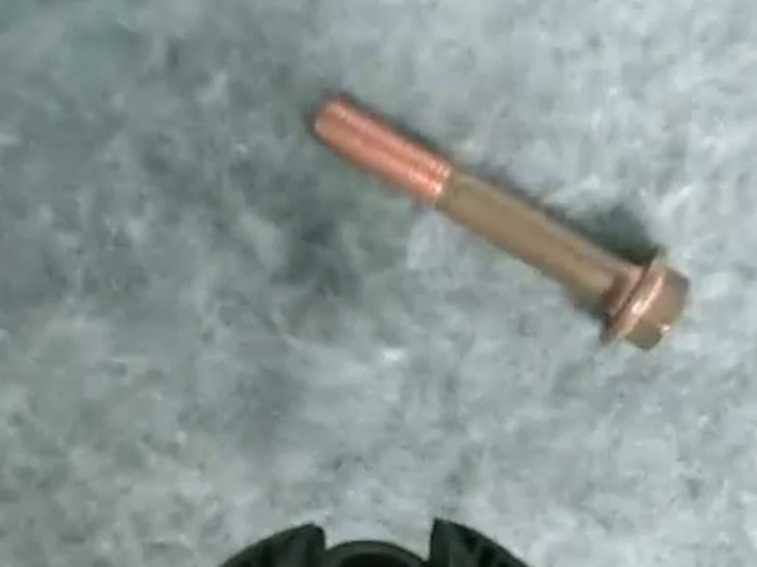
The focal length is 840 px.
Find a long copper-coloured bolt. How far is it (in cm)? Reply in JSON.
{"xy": [500, 222], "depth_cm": 15.5}
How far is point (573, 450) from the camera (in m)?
0.165
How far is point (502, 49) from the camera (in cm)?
15.3
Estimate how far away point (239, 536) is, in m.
0.173
